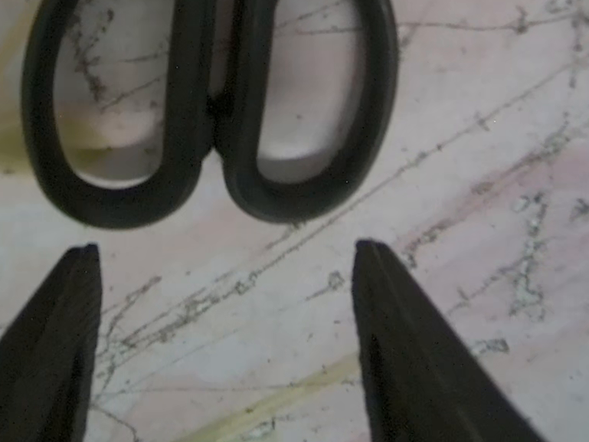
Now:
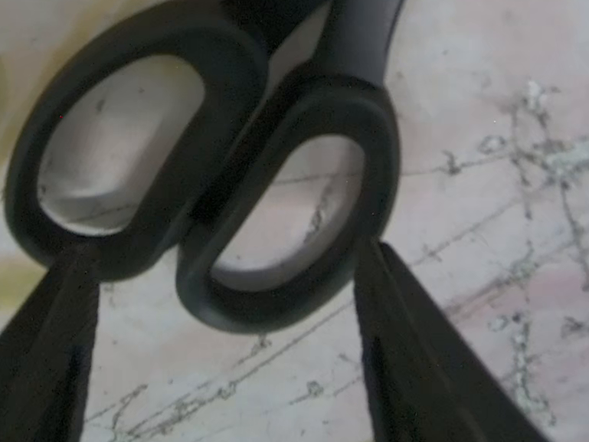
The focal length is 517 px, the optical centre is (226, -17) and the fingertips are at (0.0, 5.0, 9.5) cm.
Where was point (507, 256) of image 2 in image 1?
[545, 128]
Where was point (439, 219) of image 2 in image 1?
[496, 82]
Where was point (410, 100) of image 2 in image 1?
out of view
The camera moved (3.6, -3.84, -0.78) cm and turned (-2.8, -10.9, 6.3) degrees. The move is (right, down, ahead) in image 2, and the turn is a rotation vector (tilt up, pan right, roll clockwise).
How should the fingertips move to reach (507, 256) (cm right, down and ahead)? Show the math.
Same point in image 1: (545, 128)
Lens distortion: small
Corrected for the turn = (545, 128) rotated by (2.8, 10.9, -6.3) degrees = (711, 75)
Parallax in x = 711 - 507 = 204 px
Pixels from centre = 711 - 226 = 485 px
Depth = (focal length * move right - pixels from centre * move ahead) / parallax = (517 * 3.6 - 485 * (-0.78)) / 204 = (1861.2 - (-378.3)) / 204 = 2239.5 / 204 = 11.0 cm
Right of the camera ≈ 6.0 cm
Down from the camera ≈ 5.5 cm
Offset = (right, down, depth) - fingertips = (6.0, 5.5, 11.0) - (0.0, 5.0, 9.5) = (6.0, 0.5, 1.5) cm
Is that point where the fingertips would close? no
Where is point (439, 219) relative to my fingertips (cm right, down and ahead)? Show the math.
Same point in image 1: (496, 82)
Lens distortion: small
Corrected for the turn = (496, 82) rotated by (2.8, 10.9, -6.3) degrees = (644, 28)
Parallax in x = 644 - 439 = 205 px
Pixels from centre = 644 - 226 = 418 px
Depth = (focal length * move right - pixels from centre * move ahead) / parallax = (517 * 3.6 - 418 * (-0.78)) / 205 = (1861.2 - (-326.04)) / 205 = 2187.24 / 205 = 10.7 cm
Right of the camera ≈ 4.4 cm
Down from the camera ≈ 4.6 cm
Offset = (right, down, depth) - fingertips = (4.4, 4.6, 10.7) - (0.0, 5.0, 9.5) = (4.4, -0.4, 1.2) cm
Is that point where the fingertips would close? maybe
